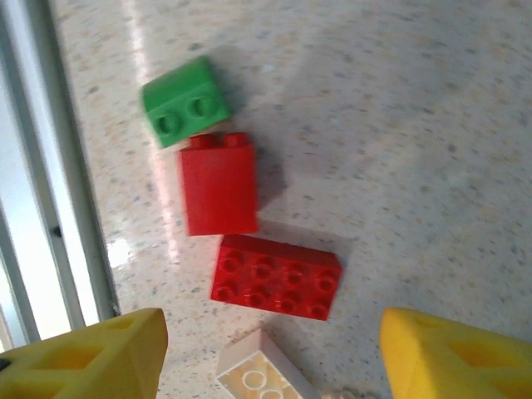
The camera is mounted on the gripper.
Operator: If the gripper were directly over the red eight-stud brick seen at (276, 276) but should be over the green brick seen at (184, 101), which way should it shift to correct the error, right or left?
Robot: left
Operator: If the green brick seen at (184, 101) and the red eight-stud brick seen at (276, 276) were accidentally swapped, on which side of the red eight-stud brick seen at (276, 276) would the green brick seen at (184, 101) then be, right or left?
Robot: right
